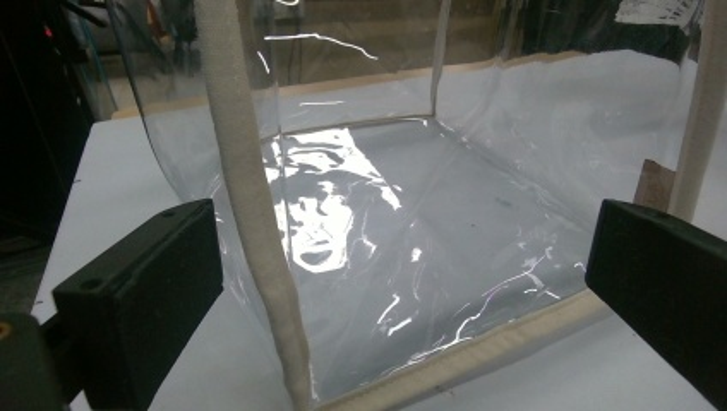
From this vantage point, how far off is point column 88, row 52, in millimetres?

1525 millimetres

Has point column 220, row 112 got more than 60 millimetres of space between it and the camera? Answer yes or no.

Yes

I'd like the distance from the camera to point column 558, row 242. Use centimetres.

22.5 centimetres

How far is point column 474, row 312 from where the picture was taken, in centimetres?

18.3 centimetres

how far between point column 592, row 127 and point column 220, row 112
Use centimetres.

29.1 centimetres

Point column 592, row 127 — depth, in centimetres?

28.7 centimetres

